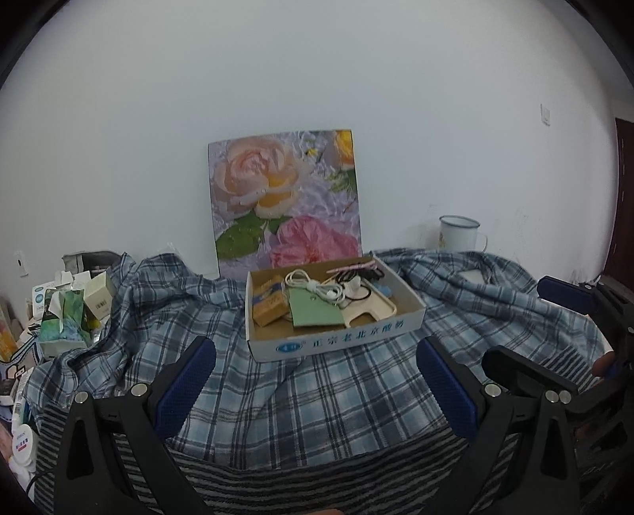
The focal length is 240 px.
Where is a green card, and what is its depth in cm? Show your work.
Pixel: (309, 310)
Opposite edges: (290, 307), (334, 305)
Size in pixels = sqrt((334 - 290)^2 + (307 - 305)^2) = 44 px
True size: about 6.4 cm
Distance = focal length * true size / size in pixels = 240 * 6.4 / 44 = 34.9 cm
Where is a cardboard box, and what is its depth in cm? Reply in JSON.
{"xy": [276, 342], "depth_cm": 26.7}
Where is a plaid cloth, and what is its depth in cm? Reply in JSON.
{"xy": [340, 405], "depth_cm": 22.4}
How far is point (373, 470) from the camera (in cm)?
14.3
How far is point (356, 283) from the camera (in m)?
0.362
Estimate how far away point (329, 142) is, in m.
0.444
